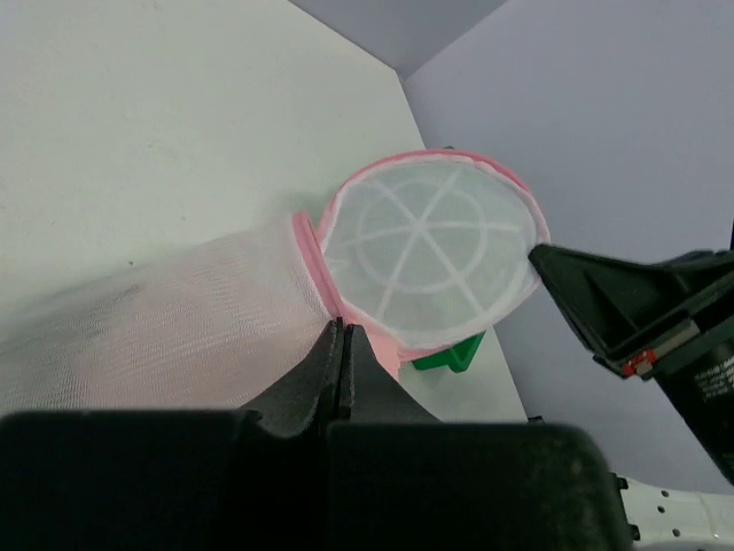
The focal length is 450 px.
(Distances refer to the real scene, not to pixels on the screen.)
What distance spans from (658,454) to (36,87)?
0.88m

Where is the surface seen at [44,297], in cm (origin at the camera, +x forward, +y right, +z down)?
(26.7, -19.3, 1.2)

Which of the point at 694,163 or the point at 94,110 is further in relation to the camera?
the point at 694,163

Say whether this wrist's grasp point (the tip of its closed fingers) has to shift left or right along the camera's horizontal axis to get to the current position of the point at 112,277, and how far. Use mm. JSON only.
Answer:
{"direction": "left", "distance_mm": 166}

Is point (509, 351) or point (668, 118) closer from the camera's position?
point (668, 118)

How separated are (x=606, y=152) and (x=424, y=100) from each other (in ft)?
1.18

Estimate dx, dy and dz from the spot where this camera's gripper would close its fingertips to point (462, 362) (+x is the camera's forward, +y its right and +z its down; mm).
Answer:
(366, 118, 78)

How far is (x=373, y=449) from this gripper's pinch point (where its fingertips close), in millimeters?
117

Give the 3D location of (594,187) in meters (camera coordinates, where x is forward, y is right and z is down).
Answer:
(0.724, 0.373, -0.147)

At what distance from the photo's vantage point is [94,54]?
0.36 metres

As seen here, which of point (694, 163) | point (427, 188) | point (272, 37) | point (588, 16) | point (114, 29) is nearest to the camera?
point (427, 188)

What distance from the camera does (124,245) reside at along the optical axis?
1.046ft

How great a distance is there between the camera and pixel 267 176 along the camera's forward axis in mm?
467

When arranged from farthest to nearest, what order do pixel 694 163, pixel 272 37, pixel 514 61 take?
pixel 514 61
pixel 694 163
pixel 272 37

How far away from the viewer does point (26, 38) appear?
0.32 m

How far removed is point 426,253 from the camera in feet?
0.97

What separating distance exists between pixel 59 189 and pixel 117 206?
38 millimetres

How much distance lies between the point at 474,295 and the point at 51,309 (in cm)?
25.9

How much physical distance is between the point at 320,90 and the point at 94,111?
13.54 inches

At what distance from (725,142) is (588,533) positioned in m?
0.80

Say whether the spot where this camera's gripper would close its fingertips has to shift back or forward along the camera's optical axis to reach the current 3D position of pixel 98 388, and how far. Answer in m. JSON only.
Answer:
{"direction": "forward", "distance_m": 0.110}

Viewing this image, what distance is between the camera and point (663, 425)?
0.68 m

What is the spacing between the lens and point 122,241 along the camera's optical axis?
31.8cm

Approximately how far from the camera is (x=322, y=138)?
0.58 metres

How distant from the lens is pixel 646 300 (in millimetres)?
276

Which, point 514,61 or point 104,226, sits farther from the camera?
point 514,61

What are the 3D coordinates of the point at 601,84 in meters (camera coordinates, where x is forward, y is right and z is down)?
(0.713, 0.379, -0.312)
